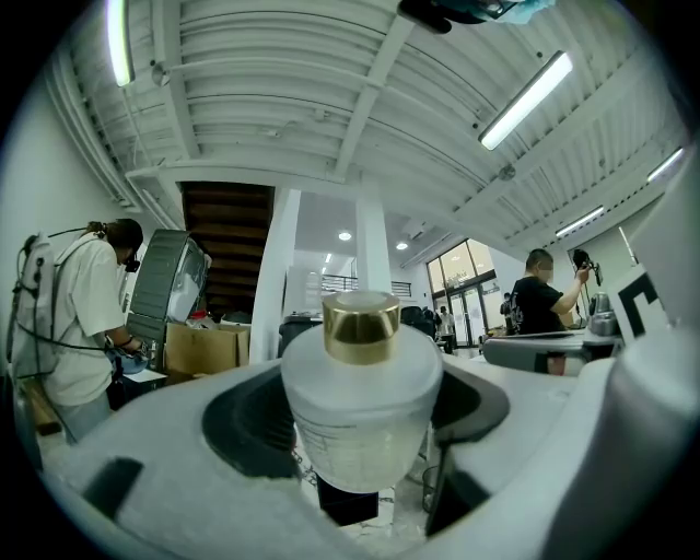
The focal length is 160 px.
<question>What's the range from the camera to the spot at pixel (496, 281)? Round it.</question>
<answer>4.8 m</answer>
<question>Is a gold cap visible?</question>
<answer>Yes</answer>
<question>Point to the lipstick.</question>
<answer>Lipstick not found</answer>
<question>distance camera the spot at pixel (372, 198)
Round it.</question>
<answer>1.6 m</answer>
